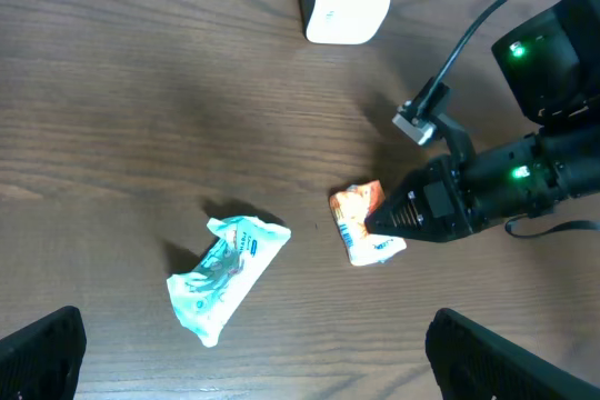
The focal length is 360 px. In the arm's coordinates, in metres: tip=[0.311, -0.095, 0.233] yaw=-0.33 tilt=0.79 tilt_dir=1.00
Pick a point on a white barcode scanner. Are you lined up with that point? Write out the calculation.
White barcode scanner: at (343, 21)
Going straight down, the gripper lands at: (192, 317)
Error right in the image ≈ 0.148 m
Error up in the image ≈ 0.317 m
Image right, in the arm's axes = (cos(yaw), sin(yaw)) = (cos(-0.33), sin(-0.33)) = (0.946, -0.324)
Image up, in the arm's axes = (-sin(yaw), cos(yaw)) = (0.324, 0.946)
Move = error right × image right + error up × image up = 0.148 × (0.946, -0.324) + 0.317 × (0.324, 0.946) = (0.243, 0.252) m
Target = tip + move = (0.311, -0.095) + (0.243, 0.252) = (0.554, 0.157) m
Length of the move = √(0.243² + 0.252²) = 0.350 m
Lined up (within 0.02 m)? 0.350 ≥ 0.02, so no
